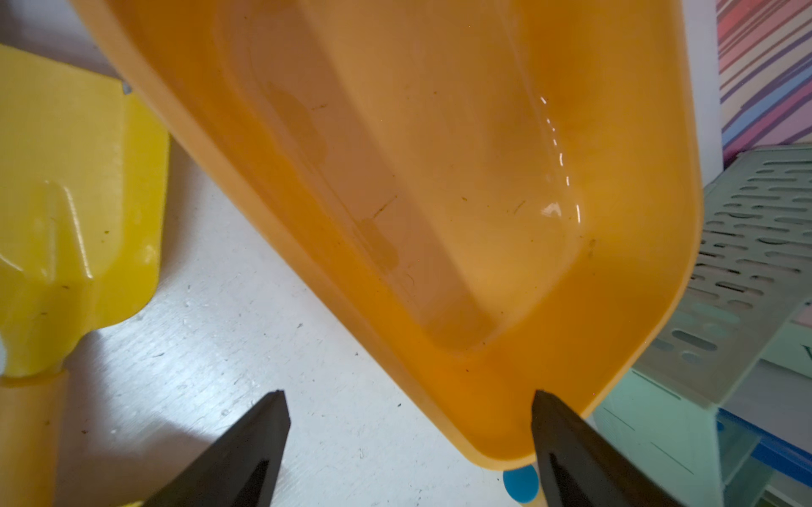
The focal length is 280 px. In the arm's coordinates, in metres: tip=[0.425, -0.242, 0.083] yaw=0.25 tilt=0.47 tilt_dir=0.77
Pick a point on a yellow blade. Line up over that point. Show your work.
Yellow blade: at (83, 138)
Going straight down, the gripper lands at: (357, 319)
Offset right in the picture ~ -0.090 m
Offset up in the picture ~ 0.083 m
Picture right, in the arm's axes = (cos(yaw), sin(yaw)) = (cos(0.25), sin(0.25)) = (0.969, 0.247)
Picture up, in the arm's axes = (-sin(yaw), cos(yaw)) = (-0.247, 0.969)
Move = offset right * picture right + offset up * picture up = -0.090 * (0.969, 0.247) + 0.083 * (-0.247, 0.969) = (-0.108, 0.058) m
Target = tip + move = (0.425, -0.242) + (-0.108, 0.058) = (0.317, -0.184) m
Distance to move = sqrt((-0.108)**2 + 0.058**2) = 0.123 m
Lined up to begin with (within 0.02 m)? 0.123 >= 0.02, so no
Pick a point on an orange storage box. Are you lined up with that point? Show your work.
Orange storage box: at (452, 152)
Going straight down, the gripper lands at: (357, 319)
Offset right in the picture ~ 0.054 m
Offset up in the picture ~ 0.082 m
Picture right, in the arm's axes = (cos(yaw), sin(yaw)) = (cos(0.25), sin(0.25)) = (0.969, 0.247)
Picture up, in the arm's axes = (-sin(yaw), cos(yaw)) = (-0.247, 0.969)
Move = offset right * picture right + offset up * picture up = 0.054 * (0.969, 0.247) + 0.082 * (-0.247, 0.969) = (0.032, 0.093) m
Target = tip + move = (0.425, -0.242) + (0.032, 0.093) = (0.457, -0.149) m
Distance to move = sqrt(0.032**2 + 0.093**2) = 0.098 m
Lined up (within 0.02 m)? 0.098 >= 0.02, so no
